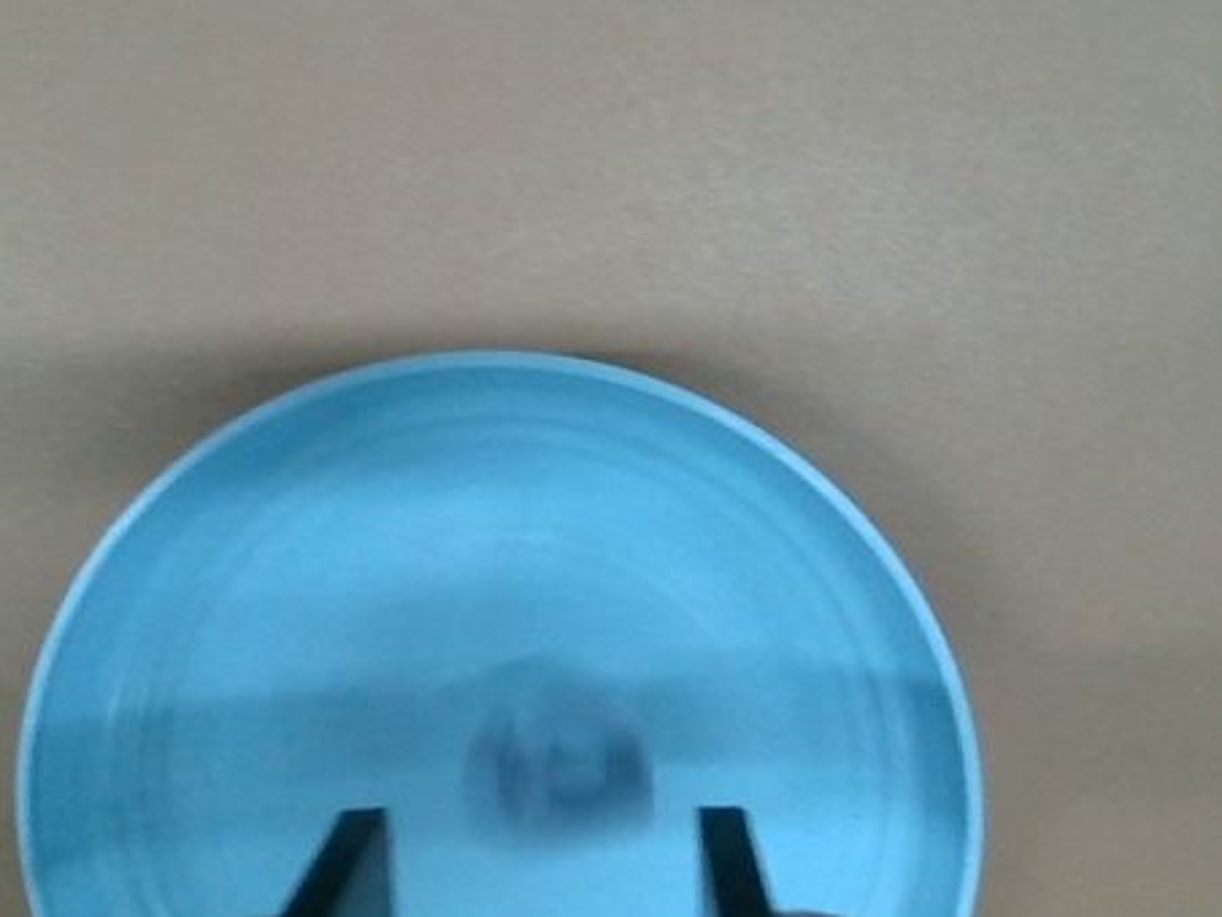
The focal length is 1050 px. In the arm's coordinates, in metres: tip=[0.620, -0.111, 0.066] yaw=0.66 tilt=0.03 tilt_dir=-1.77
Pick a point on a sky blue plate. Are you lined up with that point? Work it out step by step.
Sky blue plate: pixel (531, 604)
Going straight down, the gripper lands at: (564, 715)
Offset right in the picture: about -0.007 m
Offset up in the picture: about 0.023 m
Picture right, in the arm's axes = (cos(yaw), sin(yaw)) = (cos(0.66), sin(0.66)) = (0.790, 0.613)
Picture up, in the arm's axes = (-sin(yaw), cos(yaw)) = (-0.613, 0.790)
Move = offset right * picture right + offset up * picture up = -0.007 * (0.790, 0.613) + 0.023 * (-0.613, 0.790) = (-0.020, 0.014) m
Goal = tip + move = (0.620, -0.111) + (-0.020, 0.014) = (0.600, -0.097) m
Distance to move = sqrt((-0.020)^2 + 0.014^2) = 0.024 m
Lined up (within 0.02 m)? 0.024 >= 0.02, so no
